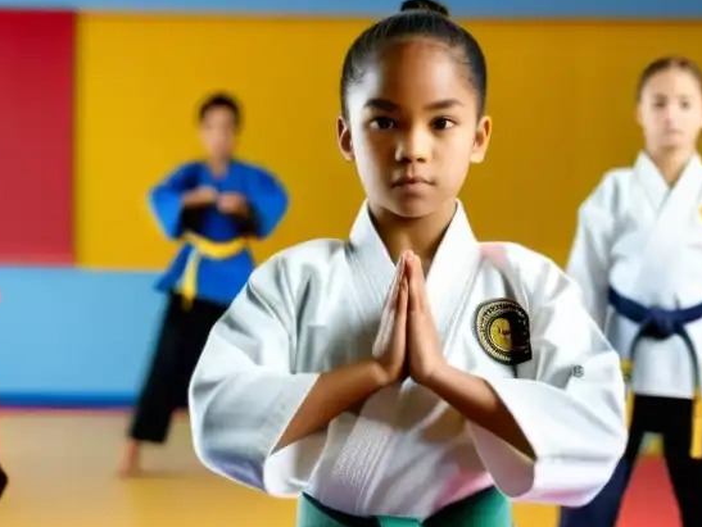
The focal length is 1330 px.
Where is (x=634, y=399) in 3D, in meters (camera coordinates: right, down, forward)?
(0.78, 0.38, 3.72)

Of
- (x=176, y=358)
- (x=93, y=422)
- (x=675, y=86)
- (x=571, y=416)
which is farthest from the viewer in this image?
(x=93, y=422)

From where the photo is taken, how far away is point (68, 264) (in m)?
7.78

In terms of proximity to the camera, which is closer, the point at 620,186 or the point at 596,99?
the point at 620,186

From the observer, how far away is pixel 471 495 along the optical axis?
1.66 meters

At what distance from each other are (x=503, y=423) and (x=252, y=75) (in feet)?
21.2

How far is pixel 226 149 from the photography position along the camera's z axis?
573cm

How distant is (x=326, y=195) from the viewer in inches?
311

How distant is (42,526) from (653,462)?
3.31 metres

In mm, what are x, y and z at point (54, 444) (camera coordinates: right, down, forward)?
(-1430, 873, 6354)

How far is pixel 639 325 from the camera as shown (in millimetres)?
3677

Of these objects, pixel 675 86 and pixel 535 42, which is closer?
pixel 675 86

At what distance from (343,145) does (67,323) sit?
629 centimetres

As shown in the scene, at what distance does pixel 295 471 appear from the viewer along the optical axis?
1.61 meters

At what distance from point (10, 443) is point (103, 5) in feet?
8.93

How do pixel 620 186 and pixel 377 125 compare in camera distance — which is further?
pixel 620 186

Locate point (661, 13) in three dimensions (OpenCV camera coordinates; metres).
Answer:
(1.80, -1.46, 7.83)

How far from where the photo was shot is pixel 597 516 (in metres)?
3.62

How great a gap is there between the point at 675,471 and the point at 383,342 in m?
2.38

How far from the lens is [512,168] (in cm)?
791

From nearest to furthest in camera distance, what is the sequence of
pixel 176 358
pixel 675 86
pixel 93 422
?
pixel 675 86 → pixel 176 358 → pixel 93 422

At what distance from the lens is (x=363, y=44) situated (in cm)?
168

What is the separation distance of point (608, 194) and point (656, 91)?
0.31 metres
